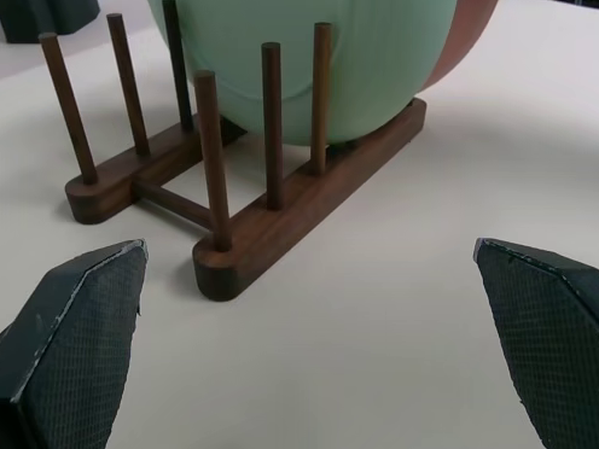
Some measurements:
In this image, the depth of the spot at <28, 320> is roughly 6.4 cm.
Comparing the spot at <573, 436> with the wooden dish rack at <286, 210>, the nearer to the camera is the spot at <573, 436>.
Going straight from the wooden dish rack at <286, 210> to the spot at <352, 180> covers 5.5 cm.
